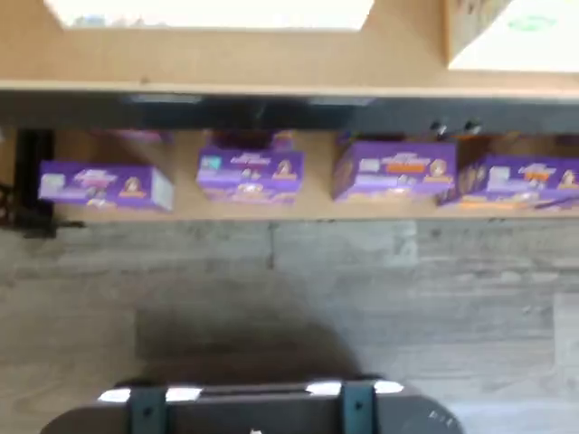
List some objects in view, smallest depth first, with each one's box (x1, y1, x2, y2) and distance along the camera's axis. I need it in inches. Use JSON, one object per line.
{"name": "white box", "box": [446, 0, 579, 72], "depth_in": 9.1}
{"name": "purple box", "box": [39, 161, 174, 211], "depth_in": 27.4}
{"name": "purple box", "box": [197, 147, 304, 203], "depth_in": 27.9}
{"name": "purple box", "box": [333, 141, 457, 202], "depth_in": 28.6}
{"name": "purple box", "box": [440, 156, 579, 209], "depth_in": 29.5}
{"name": "purple box", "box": [204, 130, 294, 151], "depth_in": 33.3}

